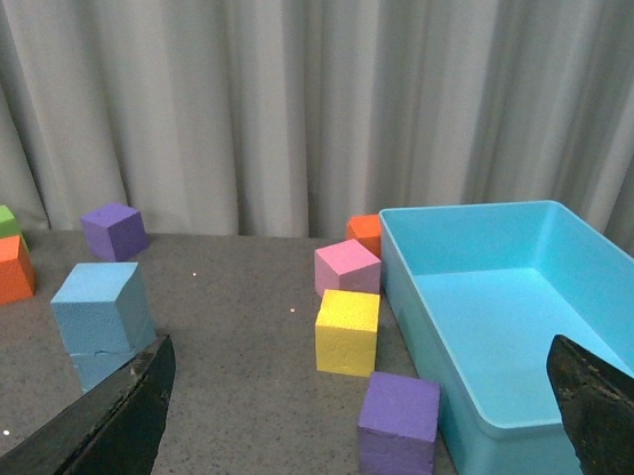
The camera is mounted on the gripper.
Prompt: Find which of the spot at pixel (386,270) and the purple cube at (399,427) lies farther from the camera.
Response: The spot at pixel (386,270) is further.

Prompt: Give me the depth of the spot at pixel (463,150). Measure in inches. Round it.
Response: It's roughly 25 inches from the lens.

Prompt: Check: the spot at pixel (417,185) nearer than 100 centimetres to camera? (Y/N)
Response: Y

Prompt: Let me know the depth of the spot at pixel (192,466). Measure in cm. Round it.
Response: 37 centimetres.

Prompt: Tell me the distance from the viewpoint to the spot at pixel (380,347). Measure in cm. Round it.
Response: Close to 50 centimetres.

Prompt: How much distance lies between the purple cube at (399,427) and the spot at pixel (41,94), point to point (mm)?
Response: About 606 millimetres apart.

